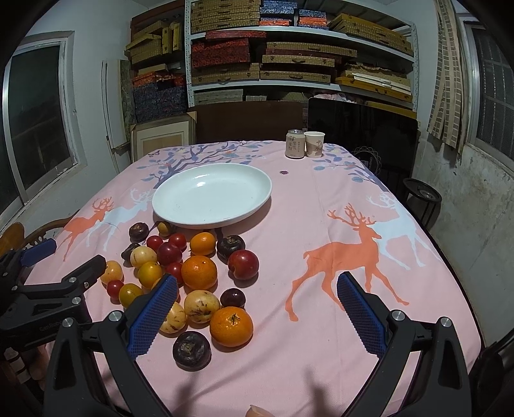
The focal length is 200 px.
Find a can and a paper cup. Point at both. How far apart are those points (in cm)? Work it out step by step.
Can: pixel (295, 138), depth ≈ 59.6 cm
Paper cup: pixel (313, 138), depth ≈ 60.0 cm
Gap in the image plane ≈ 6.3 cm
Depth gap = 60.0 − 59.6 = 0.4 cm
Total distance = √(gap in the image plane² + depth gap²) = √(6.3² + 0.4²) = 6.3 cm
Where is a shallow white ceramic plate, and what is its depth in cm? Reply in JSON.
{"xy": [209, 196], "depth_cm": 43.1}
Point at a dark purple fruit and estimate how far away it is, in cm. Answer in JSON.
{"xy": [233, 297], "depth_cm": 20.8}
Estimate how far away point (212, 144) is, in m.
0.795
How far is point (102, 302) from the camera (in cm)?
20.4
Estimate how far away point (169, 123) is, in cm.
135.7
